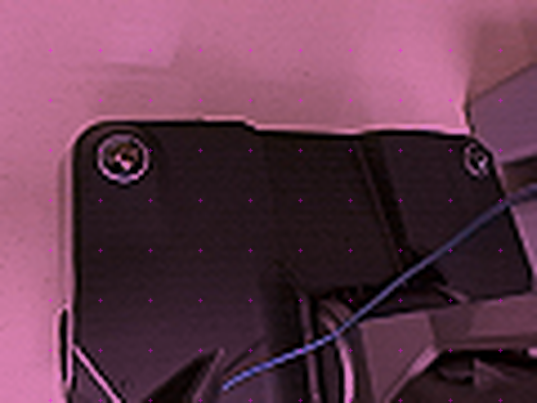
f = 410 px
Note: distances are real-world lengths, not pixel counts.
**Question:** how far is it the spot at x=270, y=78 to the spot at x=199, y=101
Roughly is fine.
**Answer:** About 0.18 meters

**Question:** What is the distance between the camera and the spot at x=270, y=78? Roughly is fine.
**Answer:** About 0.90 meters

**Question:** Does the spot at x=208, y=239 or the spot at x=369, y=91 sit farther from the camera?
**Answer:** The spot at x=369, y=91

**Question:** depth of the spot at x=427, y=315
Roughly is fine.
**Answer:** About 0.31 meters

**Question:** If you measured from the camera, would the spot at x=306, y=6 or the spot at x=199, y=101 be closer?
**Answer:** The spot at x=199, y=101

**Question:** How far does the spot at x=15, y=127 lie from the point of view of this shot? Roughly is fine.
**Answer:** About 0.70 meters

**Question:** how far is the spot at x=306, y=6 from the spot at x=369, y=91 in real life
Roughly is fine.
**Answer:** About 0.26 meters

